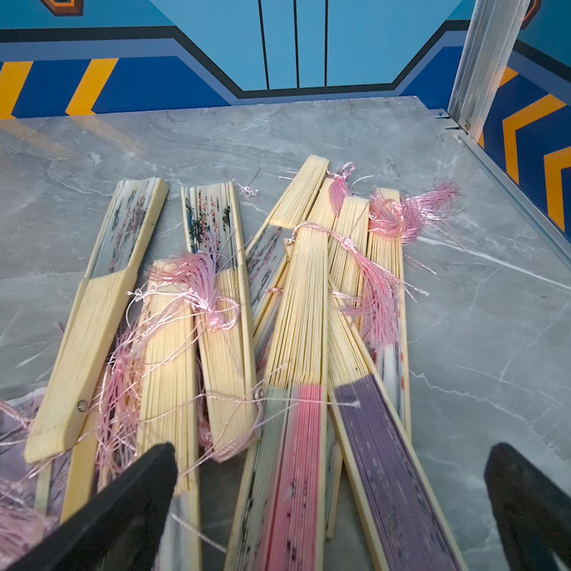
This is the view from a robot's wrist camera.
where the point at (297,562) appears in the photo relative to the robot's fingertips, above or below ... Below
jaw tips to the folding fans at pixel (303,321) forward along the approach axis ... 81mm
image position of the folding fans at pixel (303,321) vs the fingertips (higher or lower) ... Higher
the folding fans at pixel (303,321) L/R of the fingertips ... Left
